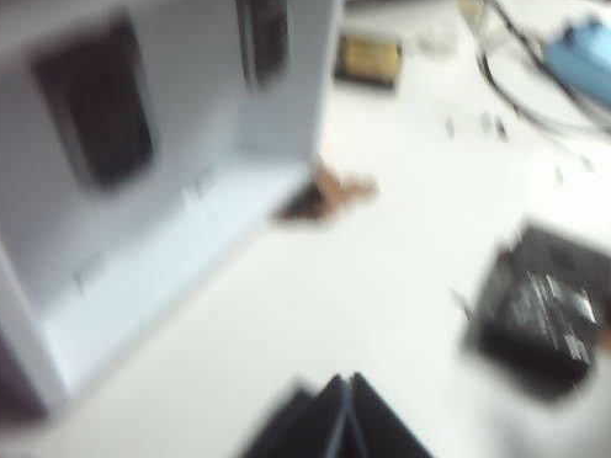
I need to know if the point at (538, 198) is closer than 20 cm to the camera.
No.
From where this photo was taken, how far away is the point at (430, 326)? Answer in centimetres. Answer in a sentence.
Measured from the camera, the point at (430, 326) is 36.2 cm away.
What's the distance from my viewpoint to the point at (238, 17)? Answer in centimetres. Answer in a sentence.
The point at (238, 17) is at a depth of 27.2 cm.
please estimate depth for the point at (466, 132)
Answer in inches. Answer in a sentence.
The point at (466, 132) has a depth from the camera of 19.6 in.
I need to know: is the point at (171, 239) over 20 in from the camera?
No.
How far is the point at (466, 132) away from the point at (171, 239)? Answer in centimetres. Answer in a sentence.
distance from the point at (466, 132) to the point at (171, 239) is roughly 27.8 cm
